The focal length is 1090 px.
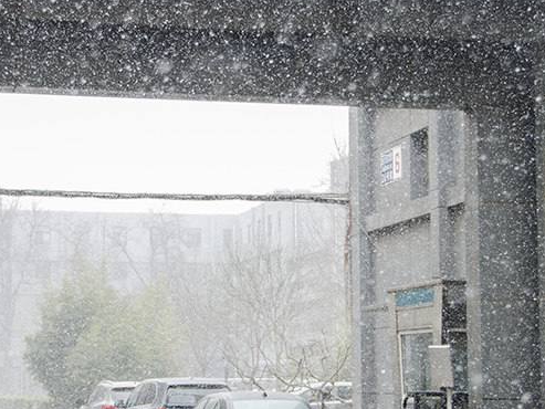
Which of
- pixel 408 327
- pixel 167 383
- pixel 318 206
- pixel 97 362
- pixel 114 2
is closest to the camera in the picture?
pixel 114 2

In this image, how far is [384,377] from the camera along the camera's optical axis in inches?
821

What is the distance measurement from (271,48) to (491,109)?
2851 millimetres

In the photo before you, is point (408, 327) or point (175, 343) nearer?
point (408, 327)

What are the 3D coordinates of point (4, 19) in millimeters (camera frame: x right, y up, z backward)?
(-2963, 2053, -11981)

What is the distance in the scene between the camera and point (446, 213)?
740 inches

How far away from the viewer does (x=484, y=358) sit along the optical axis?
13.3m

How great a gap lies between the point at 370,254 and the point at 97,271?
2796 cm

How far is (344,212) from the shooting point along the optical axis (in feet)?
188

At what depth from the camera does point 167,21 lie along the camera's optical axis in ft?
39.6

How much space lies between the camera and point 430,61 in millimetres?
13586

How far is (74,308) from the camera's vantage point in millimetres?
47040

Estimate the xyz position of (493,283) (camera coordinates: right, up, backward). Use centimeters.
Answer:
(269, -97, -1342)

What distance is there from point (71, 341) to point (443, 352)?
35.9 meters

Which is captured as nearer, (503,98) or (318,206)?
(503,98)

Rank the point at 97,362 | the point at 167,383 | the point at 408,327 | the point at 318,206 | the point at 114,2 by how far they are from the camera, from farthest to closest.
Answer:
the point at 318,206
the point at 97,362
the point at 167,383
the point at 408,327
the point at 114,2

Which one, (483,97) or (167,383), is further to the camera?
(167,383)

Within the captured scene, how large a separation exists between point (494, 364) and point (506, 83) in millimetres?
3451

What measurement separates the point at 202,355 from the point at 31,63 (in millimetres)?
42005

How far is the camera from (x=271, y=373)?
2699cm

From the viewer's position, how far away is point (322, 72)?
528 inches

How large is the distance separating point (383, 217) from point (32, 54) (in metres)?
10.3

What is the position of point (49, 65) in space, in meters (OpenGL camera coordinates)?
(-2.63, 1.63, -12.73)
